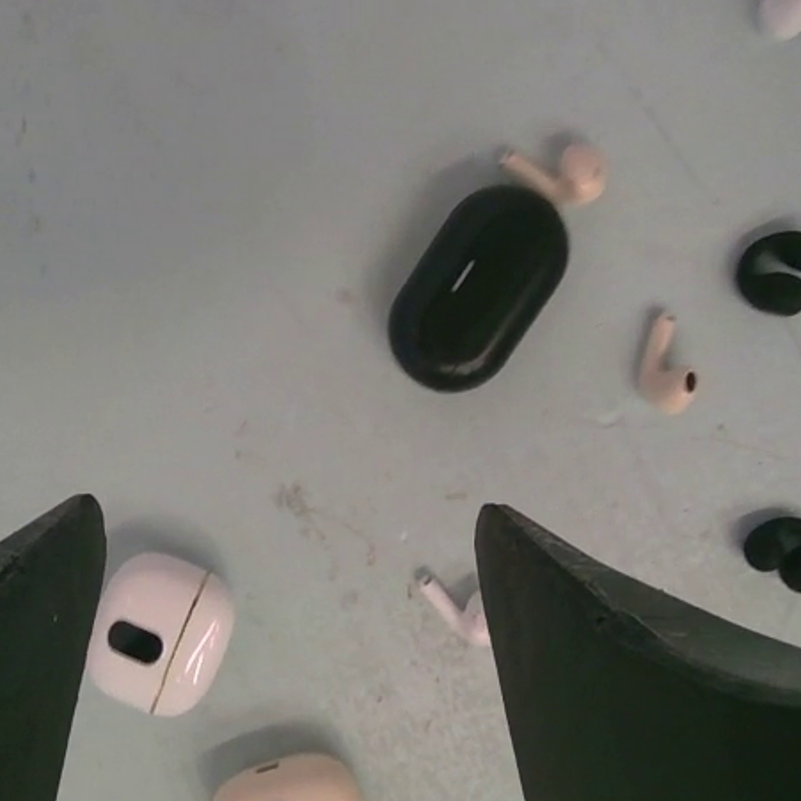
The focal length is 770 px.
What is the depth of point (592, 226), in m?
0.243
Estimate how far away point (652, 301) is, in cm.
24.6
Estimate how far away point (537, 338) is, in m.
0.250
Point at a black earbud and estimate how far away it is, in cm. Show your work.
Position in the image: (773, 288)
Opposite edges: (759, 310), (795, 230)
Apparent size = sqrt((795 - 759)^2 + (310 - 230)^2) = 88 px
Actual size ≈ 2.6 cm
Distance from the camera = focal length * actual size / apparent size = 770 * 2.6 / 88 = 22.8 cm
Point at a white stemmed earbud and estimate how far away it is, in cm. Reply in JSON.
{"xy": [464, 620], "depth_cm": 26.1}
